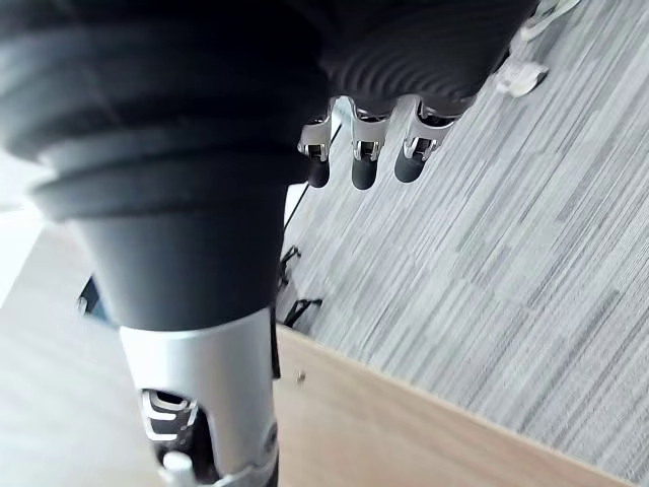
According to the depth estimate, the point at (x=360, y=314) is 1.382 m from the camera.
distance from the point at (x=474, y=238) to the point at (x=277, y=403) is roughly 0.970 m
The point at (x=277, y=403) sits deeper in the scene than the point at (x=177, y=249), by 0.228 m.
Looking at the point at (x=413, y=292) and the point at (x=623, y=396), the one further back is the point at (x=413, y=292).
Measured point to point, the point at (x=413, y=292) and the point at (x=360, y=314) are 0.298 m apart.
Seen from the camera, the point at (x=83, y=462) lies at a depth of 0.241 m.
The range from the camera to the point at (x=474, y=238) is 1.039 m.
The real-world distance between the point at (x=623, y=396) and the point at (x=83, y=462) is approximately 0.828 m.
